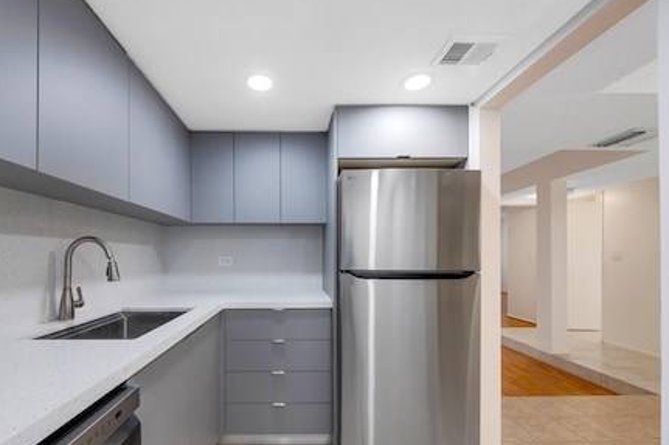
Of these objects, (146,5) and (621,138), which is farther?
(621,138)

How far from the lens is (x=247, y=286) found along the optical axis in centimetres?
279

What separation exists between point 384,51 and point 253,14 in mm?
601

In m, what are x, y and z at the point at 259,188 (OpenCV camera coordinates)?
(-0.58, -0.23, 2.56)

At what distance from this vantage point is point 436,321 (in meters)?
1.94

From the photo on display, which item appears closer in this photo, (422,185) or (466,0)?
(466,0)

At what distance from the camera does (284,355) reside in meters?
2.13

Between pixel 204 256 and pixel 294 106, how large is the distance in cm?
142

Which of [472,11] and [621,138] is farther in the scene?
[621,138]

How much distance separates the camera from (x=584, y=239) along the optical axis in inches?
248

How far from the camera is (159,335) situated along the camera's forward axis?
115cm

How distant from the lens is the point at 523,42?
1691mm

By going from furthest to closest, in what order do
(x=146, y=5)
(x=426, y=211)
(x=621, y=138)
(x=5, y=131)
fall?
(x=621, y=138)
(x=426, y=211)
(x=146, y=5)
(x=5, y=131)

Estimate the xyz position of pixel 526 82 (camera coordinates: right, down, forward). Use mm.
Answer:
(920, -666, 1942)

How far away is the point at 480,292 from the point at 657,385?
283 centimetres

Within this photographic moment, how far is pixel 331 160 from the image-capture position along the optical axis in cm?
231

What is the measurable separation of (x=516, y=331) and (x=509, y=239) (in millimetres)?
2437

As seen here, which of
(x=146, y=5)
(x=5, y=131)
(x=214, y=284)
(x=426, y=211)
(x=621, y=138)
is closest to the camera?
(x=5, y=131)

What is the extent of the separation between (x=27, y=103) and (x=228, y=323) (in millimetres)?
1554

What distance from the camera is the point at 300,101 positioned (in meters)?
2.13

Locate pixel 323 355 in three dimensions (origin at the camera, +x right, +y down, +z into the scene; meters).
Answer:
(-0.09, 0.87, 2.16)

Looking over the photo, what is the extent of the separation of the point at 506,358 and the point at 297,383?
137 inches

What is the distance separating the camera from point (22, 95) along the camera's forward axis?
902mm
